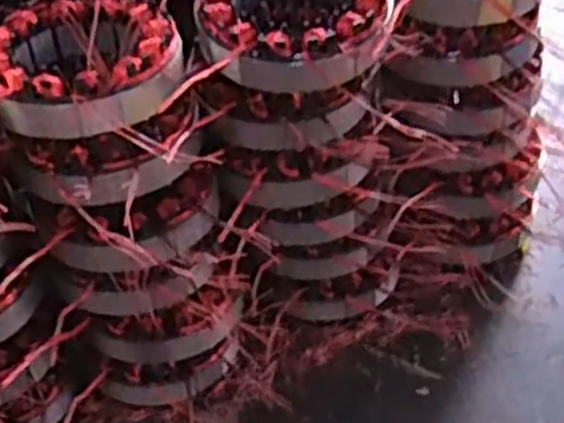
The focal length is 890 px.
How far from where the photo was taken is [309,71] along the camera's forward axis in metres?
0.389

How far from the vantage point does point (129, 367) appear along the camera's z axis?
1.491 feet

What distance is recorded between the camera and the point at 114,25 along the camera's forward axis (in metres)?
0.420

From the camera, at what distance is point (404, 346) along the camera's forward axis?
0.498 metres

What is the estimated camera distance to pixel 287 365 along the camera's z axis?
49.4 cm

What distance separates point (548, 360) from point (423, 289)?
0.264 feet

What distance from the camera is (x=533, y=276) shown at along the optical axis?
0.537 m

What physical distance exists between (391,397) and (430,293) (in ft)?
0.240

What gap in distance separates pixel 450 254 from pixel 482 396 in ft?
0.300

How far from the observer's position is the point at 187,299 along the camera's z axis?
427mm

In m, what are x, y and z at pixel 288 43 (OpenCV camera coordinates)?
(0.003, -0.070, 0.387)

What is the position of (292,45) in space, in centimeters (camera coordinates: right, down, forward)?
(0.4, -6.9, 38.7)

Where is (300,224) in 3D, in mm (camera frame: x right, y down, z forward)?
(9, 7, 453)

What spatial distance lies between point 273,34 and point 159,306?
0.138 m

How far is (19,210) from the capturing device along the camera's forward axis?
0.414 metres

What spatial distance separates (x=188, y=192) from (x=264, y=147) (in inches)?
1.66

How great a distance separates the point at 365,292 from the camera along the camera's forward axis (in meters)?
0.500
